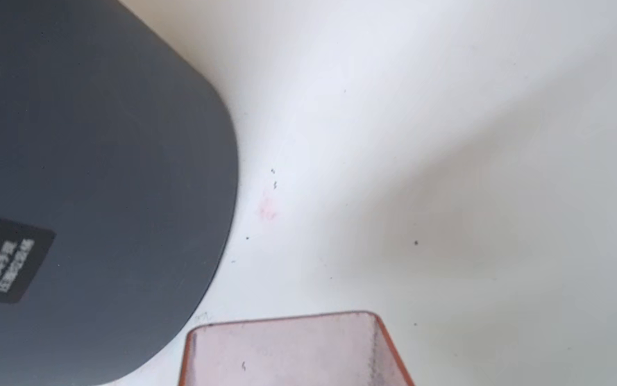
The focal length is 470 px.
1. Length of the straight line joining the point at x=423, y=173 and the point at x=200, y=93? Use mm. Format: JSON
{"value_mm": 121}
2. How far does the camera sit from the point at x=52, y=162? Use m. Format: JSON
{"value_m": 0.155}
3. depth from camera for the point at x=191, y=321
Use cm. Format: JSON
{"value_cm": 23.5}
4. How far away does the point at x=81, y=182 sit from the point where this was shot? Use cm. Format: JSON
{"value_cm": 16.5}
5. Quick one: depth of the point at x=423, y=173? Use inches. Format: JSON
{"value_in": 7.8}
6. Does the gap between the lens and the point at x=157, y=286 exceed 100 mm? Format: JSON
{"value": true}
